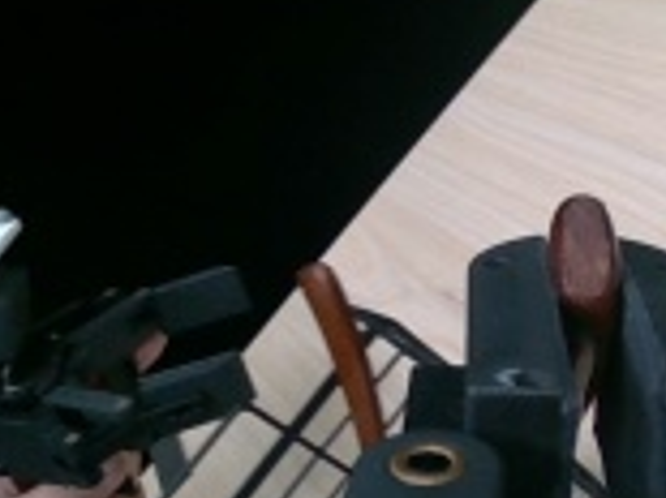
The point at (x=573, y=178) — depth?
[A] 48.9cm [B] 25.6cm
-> A
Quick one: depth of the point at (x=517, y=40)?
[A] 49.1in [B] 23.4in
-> B
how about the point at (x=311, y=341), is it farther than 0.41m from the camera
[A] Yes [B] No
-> A
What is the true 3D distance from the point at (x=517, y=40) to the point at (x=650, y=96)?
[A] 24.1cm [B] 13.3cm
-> B
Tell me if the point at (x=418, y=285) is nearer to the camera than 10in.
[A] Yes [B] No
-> B
